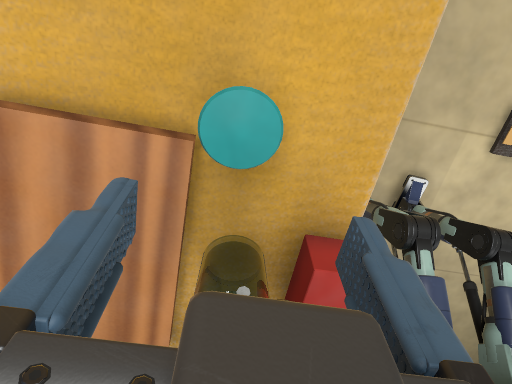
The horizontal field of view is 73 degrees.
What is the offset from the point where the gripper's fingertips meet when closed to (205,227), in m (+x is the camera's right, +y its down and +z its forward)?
(-0.049, 0.024, 0.215)

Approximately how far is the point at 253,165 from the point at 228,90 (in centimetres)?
6.1

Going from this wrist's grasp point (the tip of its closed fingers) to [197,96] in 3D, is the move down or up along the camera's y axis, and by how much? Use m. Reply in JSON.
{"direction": "up", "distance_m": 0.100}

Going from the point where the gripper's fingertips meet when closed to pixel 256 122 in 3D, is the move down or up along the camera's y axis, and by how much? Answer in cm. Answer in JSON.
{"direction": "up", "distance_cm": 6.7}

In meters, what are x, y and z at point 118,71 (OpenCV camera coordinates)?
(-0.118, -0.103, 0.296)

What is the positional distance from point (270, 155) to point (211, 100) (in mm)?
62

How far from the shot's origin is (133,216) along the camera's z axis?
0.476ft

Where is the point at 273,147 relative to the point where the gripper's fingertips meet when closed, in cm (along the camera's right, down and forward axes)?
(1.9, -4.9, 11.2)

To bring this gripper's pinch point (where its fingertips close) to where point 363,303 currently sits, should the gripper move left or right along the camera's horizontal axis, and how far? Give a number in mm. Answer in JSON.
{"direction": "right", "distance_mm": 46}

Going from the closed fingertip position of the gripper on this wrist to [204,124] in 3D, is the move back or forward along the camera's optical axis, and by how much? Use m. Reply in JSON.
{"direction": "forward", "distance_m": 0.102}

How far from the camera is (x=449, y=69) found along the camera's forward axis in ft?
3.341

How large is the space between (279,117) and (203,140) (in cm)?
6.1

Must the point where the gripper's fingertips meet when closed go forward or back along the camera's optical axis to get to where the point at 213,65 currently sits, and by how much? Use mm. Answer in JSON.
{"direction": "forward", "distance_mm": 139}

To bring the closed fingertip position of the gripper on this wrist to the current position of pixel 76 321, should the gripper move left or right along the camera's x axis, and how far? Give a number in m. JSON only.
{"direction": "left", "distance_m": 0.046}

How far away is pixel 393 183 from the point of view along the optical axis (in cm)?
119.0

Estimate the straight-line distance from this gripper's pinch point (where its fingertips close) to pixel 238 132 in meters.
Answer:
0.119

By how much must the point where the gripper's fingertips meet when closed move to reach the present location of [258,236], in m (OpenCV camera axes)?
(0.008, 0.034, 0.223)

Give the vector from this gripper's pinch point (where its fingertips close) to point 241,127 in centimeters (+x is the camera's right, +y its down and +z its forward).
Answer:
(-0.5, -6.3, 10.2)

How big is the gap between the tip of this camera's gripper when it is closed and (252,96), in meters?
0.126

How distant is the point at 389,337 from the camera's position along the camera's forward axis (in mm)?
111
